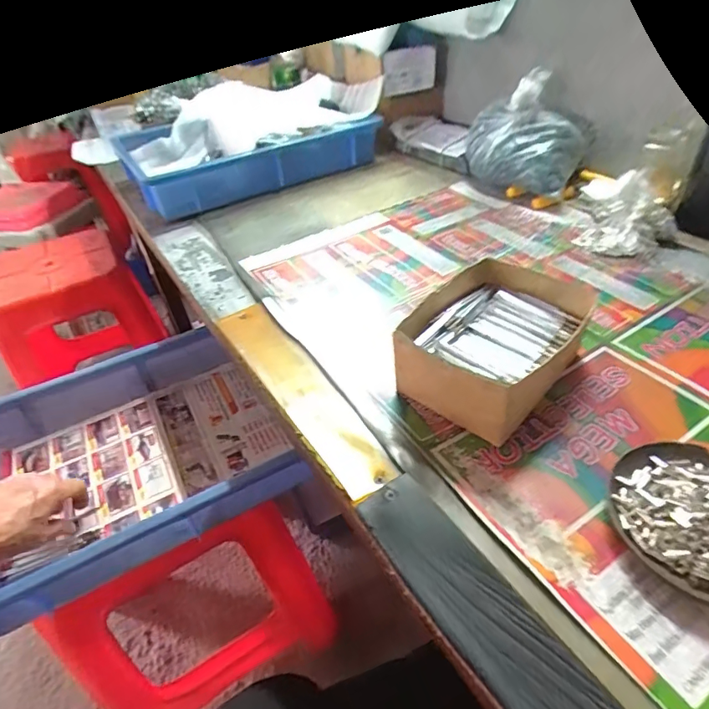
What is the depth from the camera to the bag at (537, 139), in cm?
70.1
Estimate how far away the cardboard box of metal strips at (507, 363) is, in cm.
42.2
